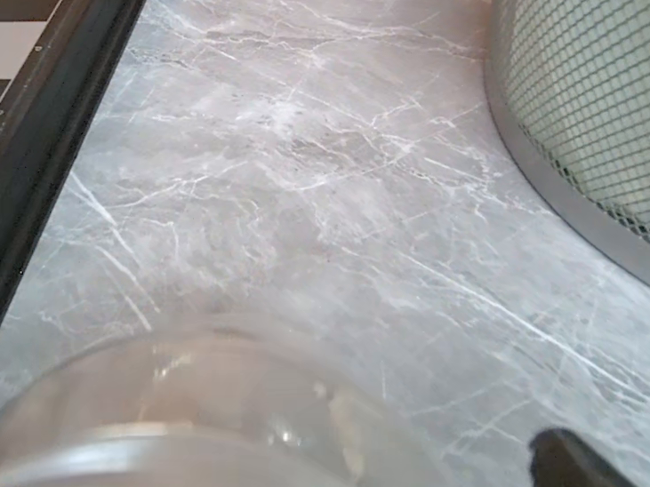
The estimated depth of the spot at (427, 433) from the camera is 18.1 cm.
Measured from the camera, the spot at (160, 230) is 22.2 cm away.
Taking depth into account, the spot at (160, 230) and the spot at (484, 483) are 12.8 cm apart.
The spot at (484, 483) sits 17.4 cm from the camera.
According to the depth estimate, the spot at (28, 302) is 20.8 cm from the camera.
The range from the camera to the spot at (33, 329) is 20.3 cm.
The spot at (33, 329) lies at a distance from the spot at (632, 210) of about 19.5 cm.
